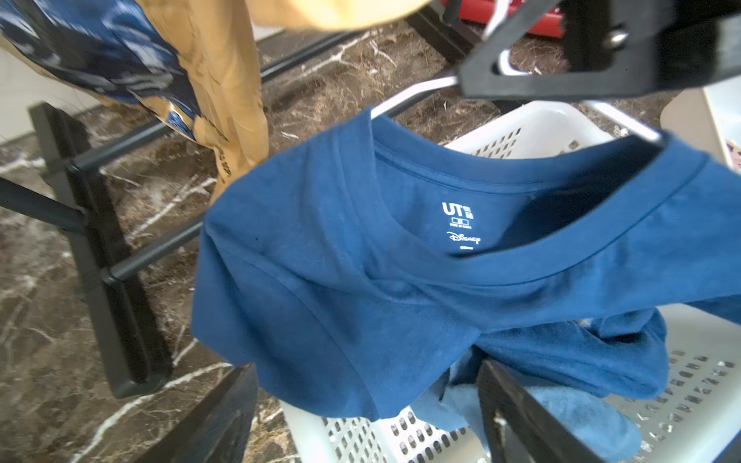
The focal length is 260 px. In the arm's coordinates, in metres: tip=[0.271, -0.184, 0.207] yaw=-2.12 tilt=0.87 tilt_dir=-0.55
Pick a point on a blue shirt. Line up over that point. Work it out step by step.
Blue shirt: at (384, 248)
Where the gripper would land: (368, 364)
Error right in the picture ~ 0.011 m
Error up in the picture ~ 0.066 m
Picture right, in the arm's axes = (cos(yaw), sin(yaw)) = (cos(-2.12), sin(-2.12)) = (-0.522, -0.853)
Picture up, in the arm's axes = (-sin(yaw), cos(yaw)) = (0.853, -0.522)
Move = error right * picture right + error up * picture up = 0.011 * (-0.522, -0.853) + 0.066 * (0.853, -0.522) = (0.051, -0.044) m
Goal = tip + move = (0.271, -0.184) + (0.051, -0.044) = (0.322, -0.228) m
Distance to move = sqrt(0.051**2 + (-0.044)**2) = 0.067 m
Lined up already (within 0.02 m)? 0.067 >= 0.02, so no
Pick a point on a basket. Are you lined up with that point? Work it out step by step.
Basket: at (667, 415)
Where the gripper would land: (368, 364)
Error right in the picture ~ 0.216 m
Error up in the picture ~ -0.033 m
Picture right, in the arm's axes = (cos(yaw), sin(yaw)) = (cos(-2.12), sin(-2.12)) = (-0.522, -0.853)
Picture up, in the arm's axes = (-sin(yaw), cos(yaw)) = (0.853, -0.522)
Move = error right * picture right + error up * picture up = 0.216 * (-0.522, -0.853) + (-0.033) * (0.853, -0.522) = (-0.141, -0.167) m
Goal = tip + move = (0.271, -0.184) + (-0.141, -0.167) = (0.130, -0.351) m
Distance to move = sqrt((-0.141)**2 + (-0.167)**2) = 0.219 m
Lined up (within 0.02 m)? 0.219 >= 0.02, so no
